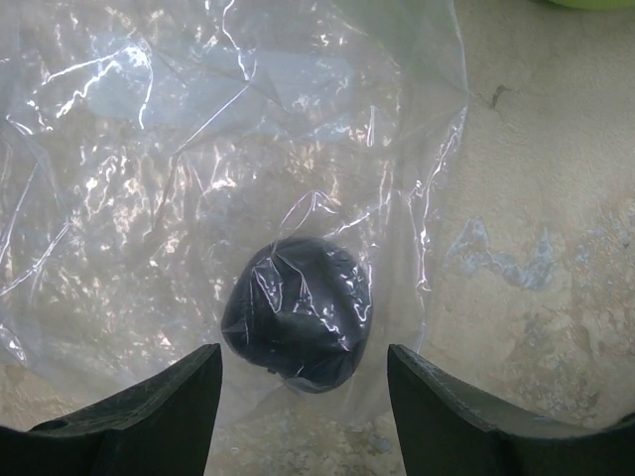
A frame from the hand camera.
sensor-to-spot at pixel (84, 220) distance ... 21 centimetres
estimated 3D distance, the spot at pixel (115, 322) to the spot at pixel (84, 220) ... 5 centimetres
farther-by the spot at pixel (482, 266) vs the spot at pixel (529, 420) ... 15 centimetres
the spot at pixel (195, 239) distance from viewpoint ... 21 centimetres
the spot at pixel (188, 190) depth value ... 21 centimetres
